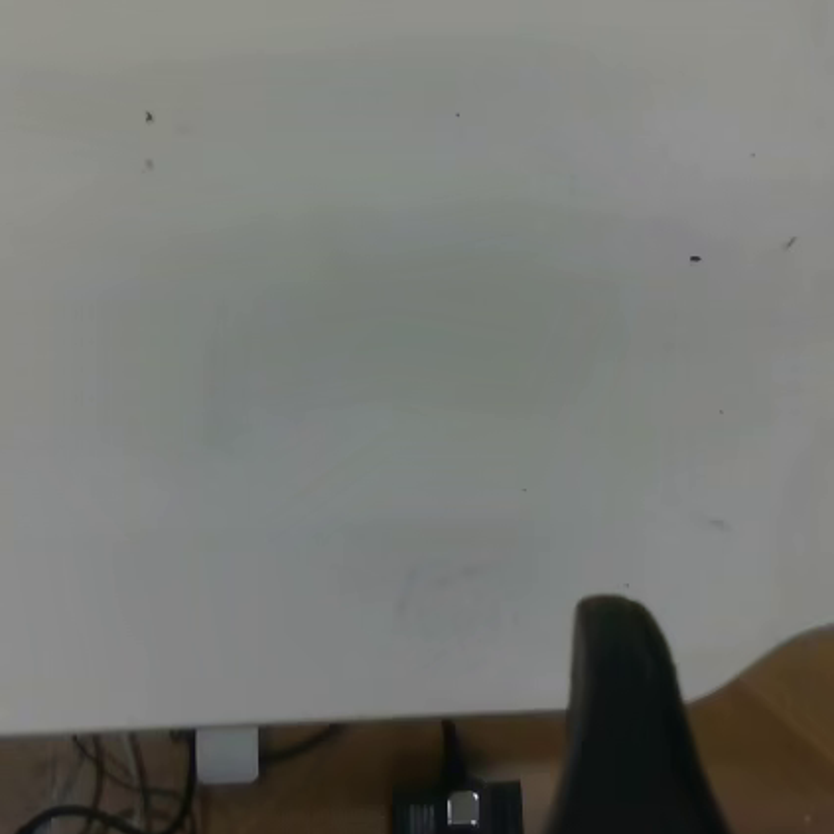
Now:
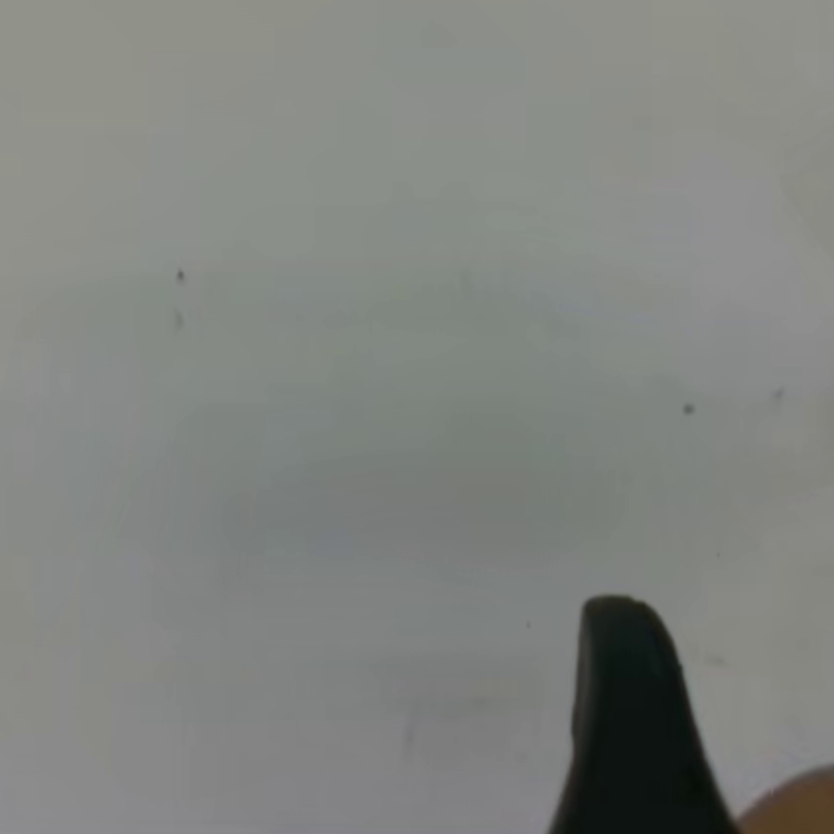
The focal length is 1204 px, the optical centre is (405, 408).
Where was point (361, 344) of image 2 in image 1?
[344, 196]
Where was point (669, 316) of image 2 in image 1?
[672, 159]
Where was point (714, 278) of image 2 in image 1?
[722, 116]
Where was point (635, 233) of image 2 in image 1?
[638, 66]
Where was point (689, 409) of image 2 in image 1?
[693, 259]
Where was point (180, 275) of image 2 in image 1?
[146, 122]
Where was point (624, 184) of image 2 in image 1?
[625, 10]
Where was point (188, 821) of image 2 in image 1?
[183, 694]
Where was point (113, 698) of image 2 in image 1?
[101, 575]
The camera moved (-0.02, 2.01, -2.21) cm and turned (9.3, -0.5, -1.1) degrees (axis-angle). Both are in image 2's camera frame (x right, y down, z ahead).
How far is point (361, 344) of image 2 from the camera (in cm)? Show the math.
Same point in image 1: (344, 196)
Lens distortion: small
With the camera's turn undone = (344, 196) rotated by (-9.3, 0.5, 1.1) degrees = (358, 393)
Disparity in y = 393 - 344 = 49 px
Pixels from centre = 393 - 408 = -15 px
Depth = (focal length × move down - pixels from centre × move ahead) / disparity = (1204 × 2.01 - (-15) × (-2.21)) / 49 = (2420.04 - 33.15) / 49 = 2386.89 / 49 = 48.7 cm
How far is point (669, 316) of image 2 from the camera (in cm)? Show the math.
Same point in image 1: (672, 159)
Lens distortion: small
With the camera's turn undone = (672, 159) rotated by (-9.3, 0.5, 1.1) degrees = (681, 363)
Disparity in y = 363 - 316 = 47 px
Pixels from centre = 363 - 408 = -45 px
Depth = (focal length × move down - pixels from centre × move ahead) / disparity = (1204 × 2.01 - (-45) × (-2.21)) / 47 = (2420.04 - 99.45) / 47 = 2320.59 / 47 = 49.4 cm
